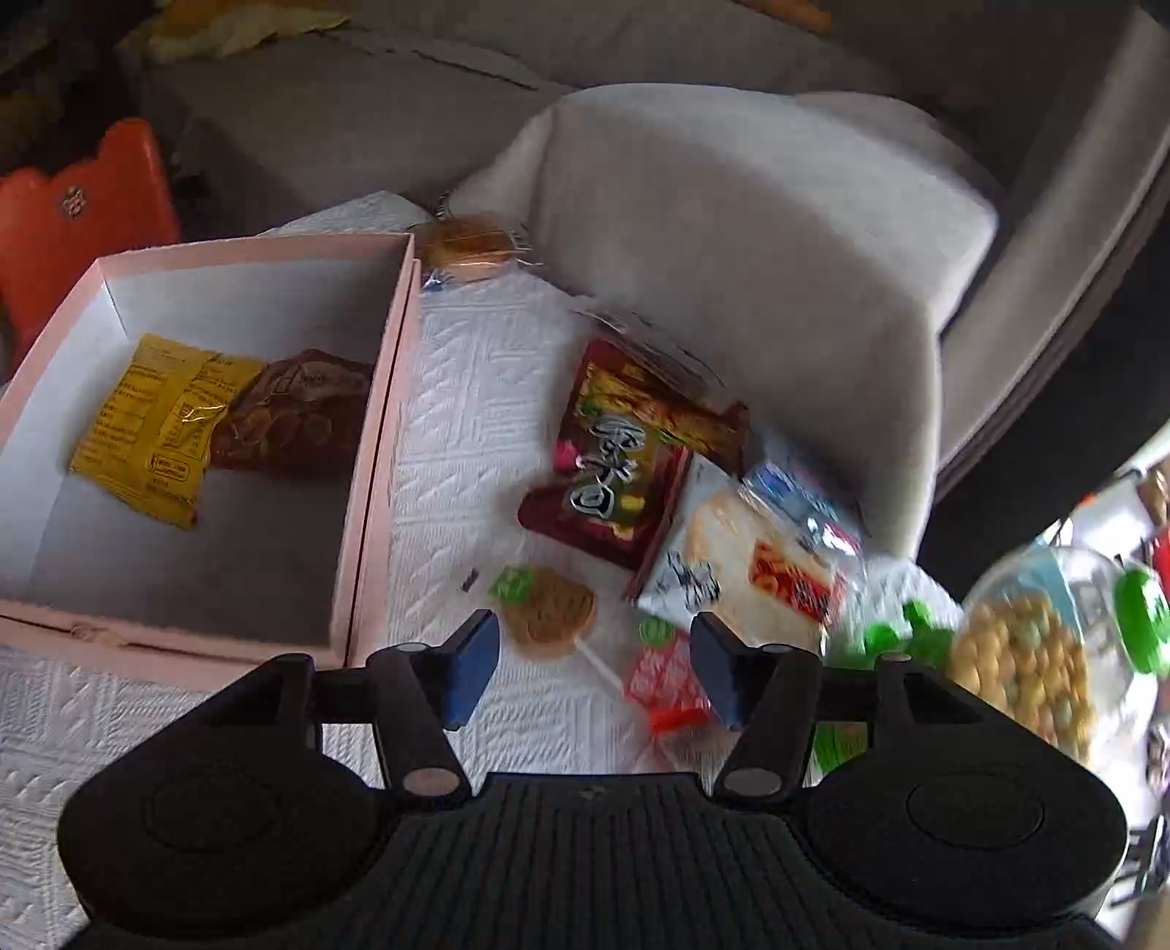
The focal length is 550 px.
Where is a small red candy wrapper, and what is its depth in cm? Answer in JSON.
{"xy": [666, 691], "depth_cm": 19.4}
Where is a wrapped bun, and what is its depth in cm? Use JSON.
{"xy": [465, 245], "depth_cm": 30.5}
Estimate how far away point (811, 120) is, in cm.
30.9
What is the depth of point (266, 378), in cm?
22.0
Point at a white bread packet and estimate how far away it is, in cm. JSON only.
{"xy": [746, 563], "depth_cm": 21.2}
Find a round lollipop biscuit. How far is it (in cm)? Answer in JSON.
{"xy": [549, 611], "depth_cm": 20.3}
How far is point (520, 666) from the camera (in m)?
0.202
